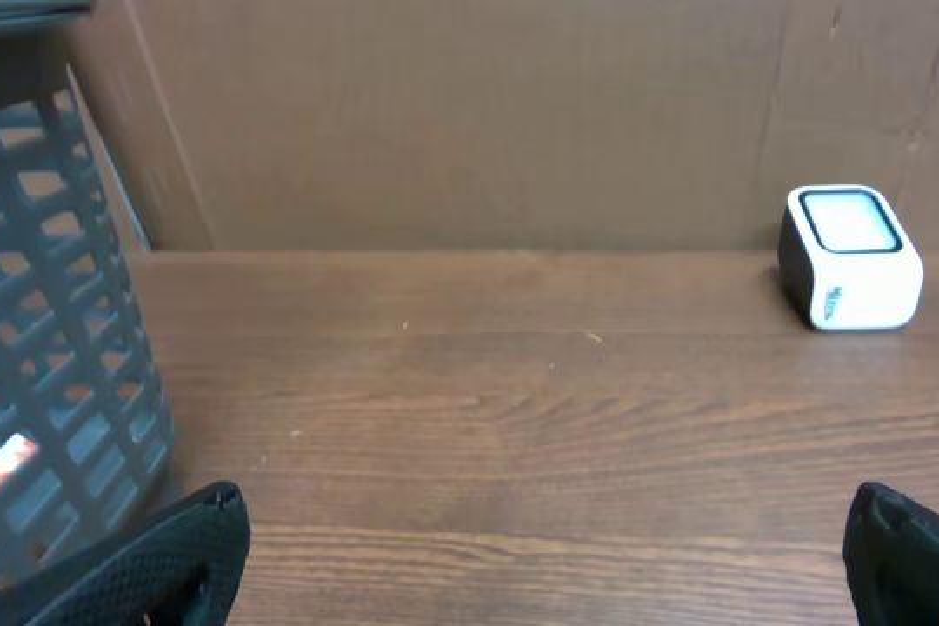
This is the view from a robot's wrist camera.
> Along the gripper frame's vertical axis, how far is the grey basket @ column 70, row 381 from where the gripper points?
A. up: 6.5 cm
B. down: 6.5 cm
B.
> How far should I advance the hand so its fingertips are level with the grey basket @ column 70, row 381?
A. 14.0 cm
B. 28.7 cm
A.
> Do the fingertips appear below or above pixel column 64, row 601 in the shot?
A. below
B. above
B.
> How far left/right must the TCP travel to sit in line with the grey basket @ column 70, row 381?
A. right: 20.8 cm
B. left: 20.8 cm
B.
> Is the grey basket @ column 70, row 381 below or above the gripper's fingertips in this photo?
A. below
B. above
B.
